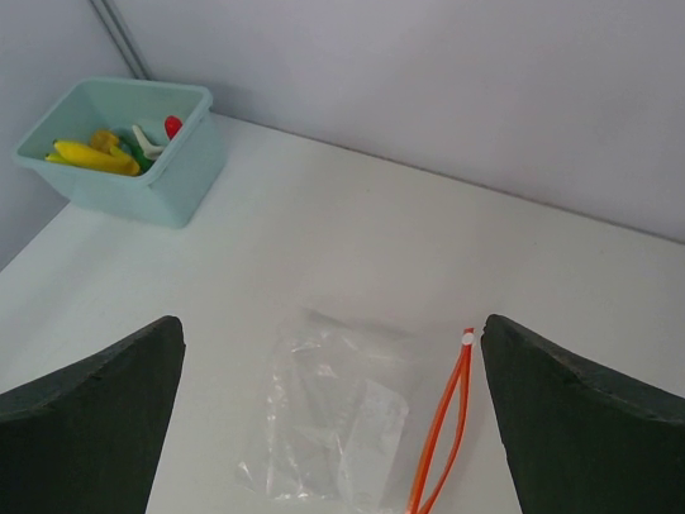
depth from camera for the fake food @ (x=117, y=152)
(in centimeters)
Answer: 87
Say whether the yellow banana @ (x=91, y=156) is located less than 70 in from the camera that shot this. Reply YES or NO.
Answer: YES
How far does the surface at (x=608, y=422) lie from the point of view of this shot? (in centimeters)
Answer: 8
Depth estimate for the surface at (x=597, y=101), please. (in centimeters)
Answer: 58
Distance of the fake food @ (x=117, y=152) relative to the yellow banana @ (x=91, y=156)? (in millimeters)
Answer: 91
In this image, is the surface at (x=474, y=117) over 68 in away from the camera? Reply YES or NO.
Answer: NO
